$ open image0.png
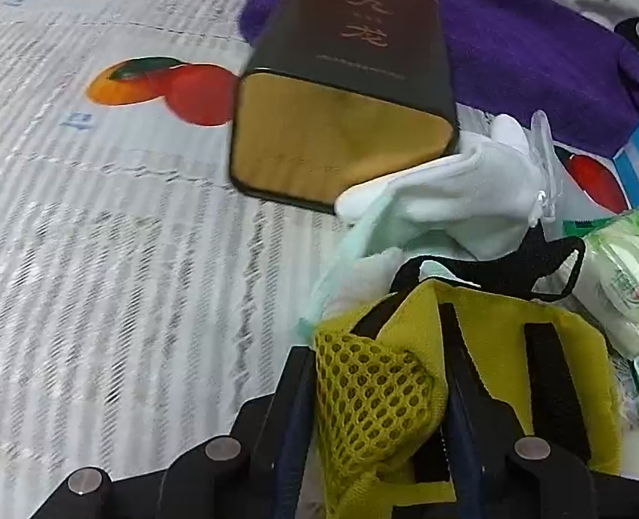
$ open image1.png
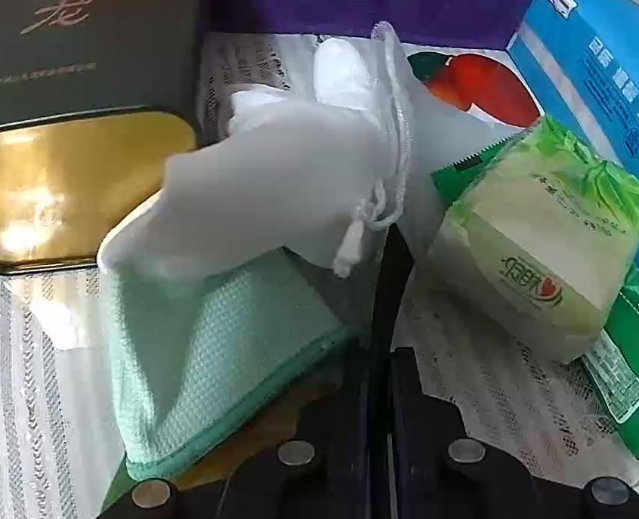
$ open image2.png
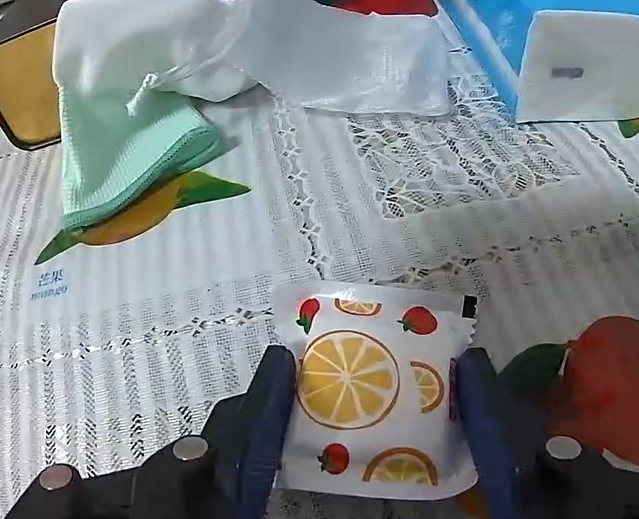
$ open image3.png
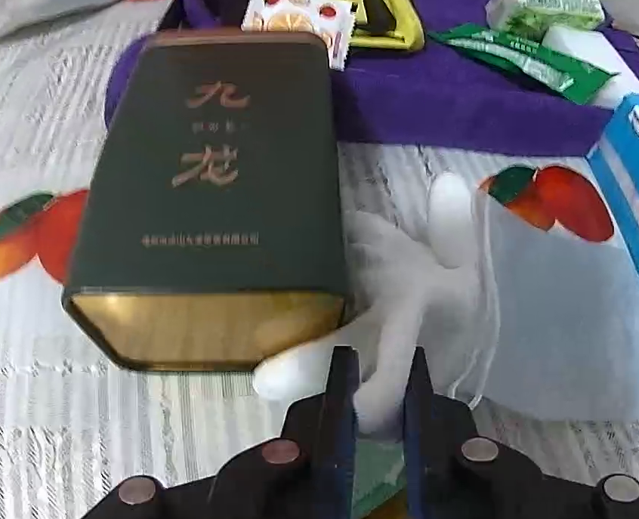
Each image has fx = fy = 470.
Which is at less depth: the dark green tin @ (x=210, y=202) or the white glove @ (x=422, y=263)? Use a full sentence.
Between the dark green tin @ (x=210, y=202) and the white glove @ (x=422, y=263), the lens is nearest to the dark green tin.
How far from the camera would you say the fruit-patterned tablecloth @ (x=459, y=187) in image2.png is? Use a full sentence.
The camera is separated from the fruit-patterned tablecloth @ (x=459, y=187) in image2.png by 15.7 centimetres.
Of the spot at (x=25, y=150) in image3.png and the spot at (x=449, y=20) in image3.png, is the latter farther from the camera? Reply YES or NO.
YES
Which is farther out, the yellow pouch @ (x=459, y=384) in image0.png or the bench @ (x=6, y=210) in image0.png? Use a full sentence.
Checking the yellow pouch @ (x=459, y=384) in image0.png against the bench @ (x=6, y=210) in image0.png, the farther from the camera turns out to be the bench.
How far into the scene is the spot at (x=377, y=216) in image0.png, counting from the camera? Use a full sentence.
In camera coordinates, the spot at (x=377, y=216) in image0.png has a depth of 15.0 centimetres.
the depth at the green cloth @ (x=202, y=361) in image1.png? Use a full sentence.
The photo places the green cloth @ (x=202, y=361) in image1.png at a depth of 11.3 centimetres.
